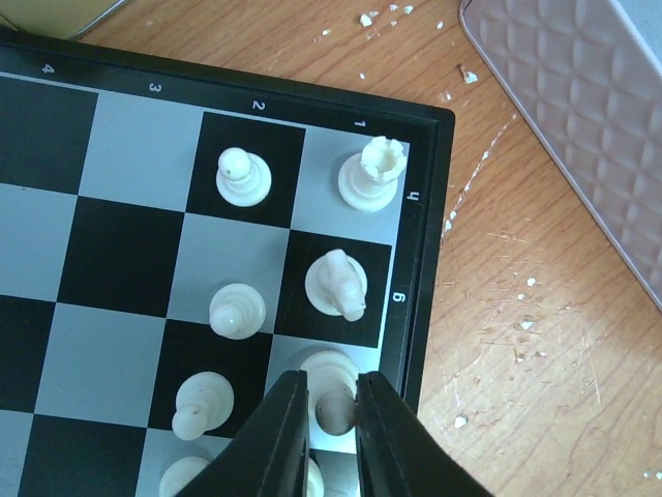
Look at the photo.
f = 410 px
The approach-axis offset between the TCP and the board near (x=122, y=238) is 3.6 cm.
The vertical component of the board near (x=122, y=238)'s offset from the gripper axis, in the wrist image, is 2.5 cm up.
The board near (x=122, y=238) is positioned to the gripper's left.
